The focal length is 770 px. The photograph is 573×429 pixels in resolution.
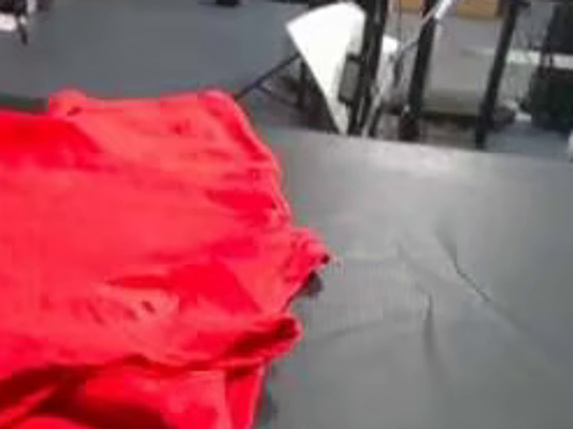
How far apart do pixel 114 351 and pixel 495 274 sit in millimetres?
219

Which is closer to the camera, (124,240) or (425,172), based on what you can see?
(124,240)

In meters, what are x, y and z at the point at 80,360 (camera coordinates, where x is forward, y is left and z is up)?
(0.246, 0.069, -0.049)

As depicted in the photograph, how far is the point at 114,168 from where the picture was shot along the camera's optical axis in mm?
450

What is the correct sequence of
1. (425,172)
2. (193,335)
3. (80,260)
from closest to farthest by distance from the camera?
(193,335)
(80,260)
(425,172)

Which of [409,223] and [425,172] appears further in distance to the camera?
[425,172]

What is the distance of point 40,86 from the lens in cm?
343.5

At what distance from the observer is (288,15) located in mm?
5554

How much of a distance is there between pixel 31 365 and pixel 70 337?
31 mm

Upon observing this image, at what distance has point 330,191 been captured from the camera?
479 mm

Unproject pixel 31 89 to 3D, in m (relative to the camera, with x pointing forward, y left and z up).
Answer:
(3.385, 1.154, 0.567)

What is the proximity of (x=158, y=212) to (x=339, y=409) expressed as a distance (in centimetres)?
16.4

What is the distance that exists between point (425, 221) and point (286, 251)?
12.1 cm

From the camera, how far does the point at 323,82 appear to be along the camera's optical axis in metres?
3.116

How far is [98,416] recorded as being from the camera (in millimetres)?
239

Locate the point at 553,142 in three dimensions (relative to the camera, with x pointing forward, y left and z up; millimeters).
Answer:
(3449, -1090, 287)

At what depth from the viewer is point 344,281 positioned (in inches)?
14.91

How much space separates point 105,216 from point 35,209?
36 millimetres

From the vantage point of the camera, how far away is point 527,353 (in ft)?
1.117

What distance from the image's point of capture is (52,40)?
166.25 inches

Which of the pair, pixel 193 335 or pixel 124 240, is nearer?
pixel 193 335

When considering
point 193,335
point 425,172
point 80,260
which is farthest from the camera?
point 425,172

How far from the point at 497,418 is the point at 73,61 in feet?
12.782
